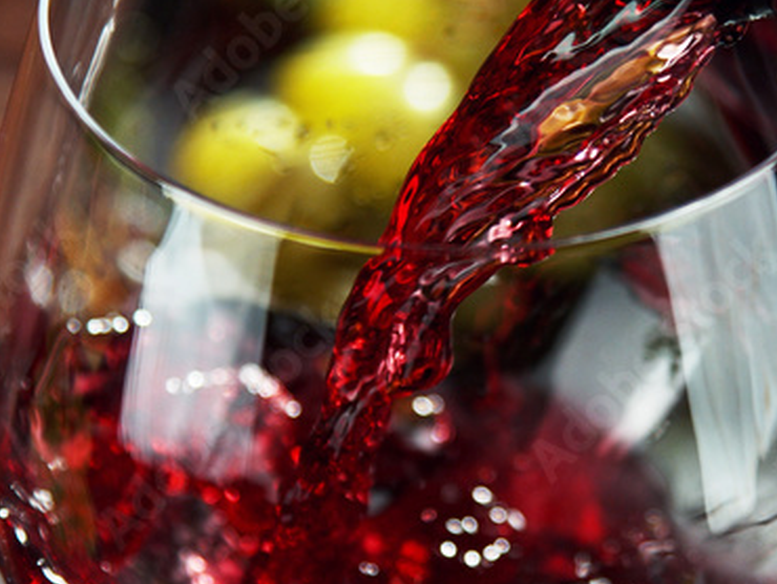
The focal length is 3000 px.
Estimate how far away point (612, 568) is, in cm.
31.1
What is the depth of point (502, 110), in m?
0.286
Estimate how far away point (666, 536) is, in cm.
30.5
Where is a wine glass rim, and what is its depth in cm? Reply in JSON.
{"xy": [353, 242], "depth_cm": 26.2}
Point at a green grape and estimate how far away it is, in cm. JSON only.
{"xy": [364, 110], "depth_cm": 34.6}
